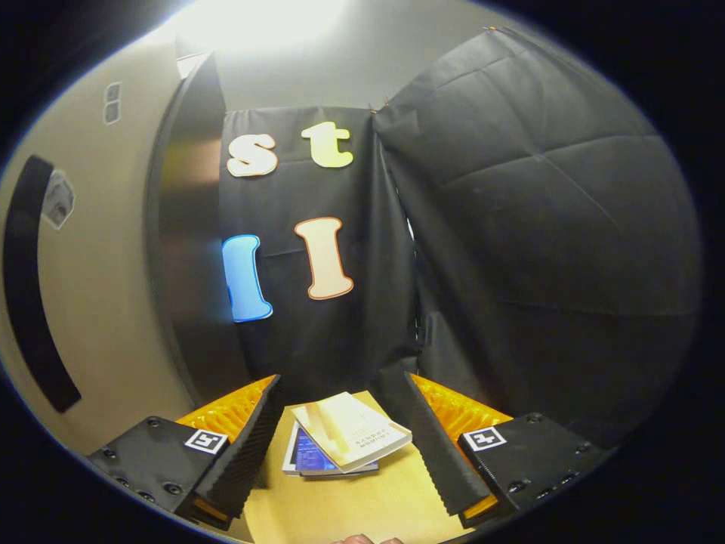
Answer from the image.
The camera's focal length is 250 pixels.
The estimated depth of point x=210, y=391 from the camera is 10 in.
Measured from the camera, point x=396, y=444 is 14 in away.
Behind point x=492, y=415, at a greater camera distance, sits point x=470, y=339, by 23 in.
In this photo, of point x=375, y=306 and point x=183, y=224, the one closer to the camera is point x=183, y=224.
